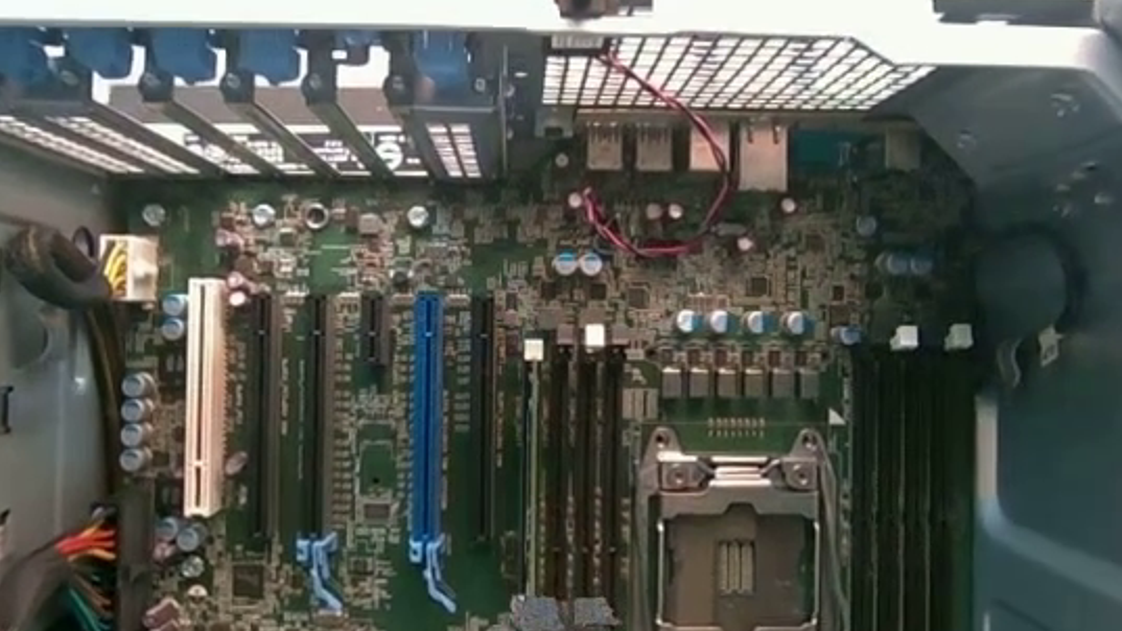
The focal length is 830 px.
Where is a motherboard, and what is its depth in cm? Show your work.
Position in the image: (416, 408)
Edges: (129, 473), (852, 400)
Apparent size = sqrt((852 - 129)^2 + (473 - 400)^2) = 727 px
True size: about 27.3 cm
Depth = focal length * true size / apparent size = 830 * 27.3 / 727 = 31.2 cm
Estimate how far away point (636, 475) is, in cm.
30.8
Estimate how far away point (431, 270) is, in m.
0.313
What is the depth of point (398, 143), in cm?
25.0
